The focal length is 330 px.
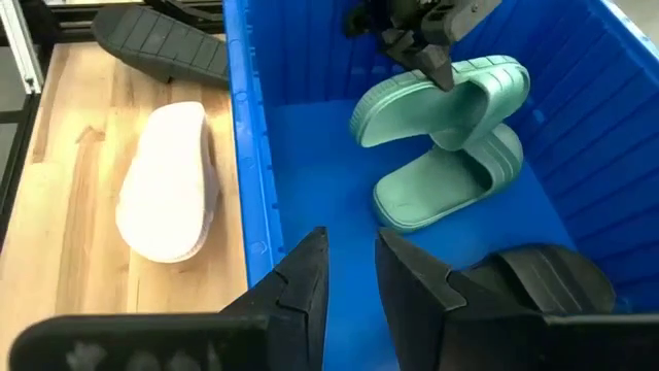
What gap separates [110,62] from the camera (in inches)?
21.35

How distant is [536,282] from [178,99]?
53.8cm

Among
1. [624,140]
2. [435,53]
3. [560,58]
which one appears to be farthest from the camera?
[560,58]

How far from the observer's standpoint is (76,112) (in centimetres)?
48.9

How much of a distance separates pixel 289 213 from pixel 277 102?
181 millimetres

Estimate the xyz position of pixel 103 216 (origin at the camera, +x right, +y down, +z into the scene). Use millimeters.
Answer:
(-282, 41, 417)

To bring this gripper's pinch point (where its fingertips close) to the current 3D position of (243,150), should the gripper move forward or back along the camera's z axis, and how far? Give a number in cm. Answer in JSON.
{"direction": "forward", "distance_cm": 13.5}

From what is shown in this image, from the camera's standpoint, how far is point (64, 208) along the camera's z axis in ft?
1.367

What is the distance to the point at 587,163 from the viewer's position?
1.363 ft

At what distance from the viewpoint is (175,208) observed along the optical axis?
1.157 ft

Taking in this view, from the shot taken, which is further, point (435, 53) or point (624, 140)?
point (624, 140)

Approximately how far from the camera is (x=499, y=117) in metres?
0.409

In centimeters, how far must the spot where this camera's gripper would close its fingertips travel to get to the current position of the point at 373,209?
33.6

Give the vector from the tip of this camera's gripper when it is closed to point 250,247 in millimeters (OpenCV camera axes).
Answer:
(-59, 21, 100)

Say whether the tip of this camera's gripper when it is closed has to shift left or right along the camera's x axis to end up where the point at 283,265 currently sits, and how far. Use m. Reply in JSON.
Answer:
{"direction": "left", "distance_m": 0.021}

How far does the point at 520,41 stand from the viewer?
480 mm

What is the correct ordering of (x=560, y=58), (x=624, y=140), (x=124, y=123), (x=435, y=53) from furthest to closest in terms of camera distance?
(x=124, y=123) → (x=560, y=58) → (x=624, y=140) → (x=435, y=53)

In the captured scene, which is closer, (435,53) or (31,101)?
(435,53)

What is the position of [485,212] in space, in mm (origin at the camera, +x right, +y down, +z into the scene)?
(217, 40, 461)

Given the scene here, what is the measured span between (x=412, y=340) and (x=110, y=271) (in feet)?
1.366

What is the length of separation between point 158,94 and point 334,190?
1.038 ft

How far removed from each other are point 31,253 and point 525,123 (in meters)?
0.678

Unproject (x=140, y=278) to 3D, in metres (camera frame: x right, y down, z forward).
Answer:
(-0.217, 0.110, 0.385)

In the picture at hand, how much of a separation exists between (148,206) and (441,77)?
1.099 feet

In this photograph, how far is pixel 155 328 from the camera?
35 millimetres

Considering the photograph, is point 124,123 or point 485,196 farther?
point 124,123

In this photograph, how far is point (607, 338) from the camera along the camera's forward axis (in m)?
0.036
